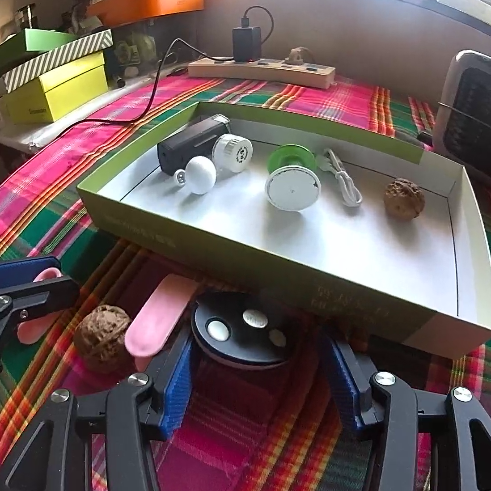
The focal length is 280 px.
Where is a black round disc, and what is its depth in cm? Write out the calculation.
Pixel: (244, 335)
Edges: (192, 329), (282, 331)
Size in pixels = sqrt((282 - 192)**2 + (331 - 329)**2) = 90 px
True size ~ 3.7 cm
Distance from the camera = focal length * true size / size in pixels = 280 * 3.7 / 90 = 11.5 cm
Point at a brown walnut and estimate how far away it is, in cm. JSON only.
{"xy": [103, 338], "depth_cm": 9.8}
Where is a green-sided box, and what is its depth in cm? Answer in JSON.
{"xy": [305, 269], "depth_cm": 10.6}
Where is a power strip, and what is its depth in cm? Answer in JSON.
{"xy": [260, 68], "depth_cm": 36.9}
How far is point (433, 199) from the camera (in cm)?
18.7
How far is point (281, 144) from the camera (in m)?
0.23
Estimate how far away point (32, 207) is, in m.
0.20
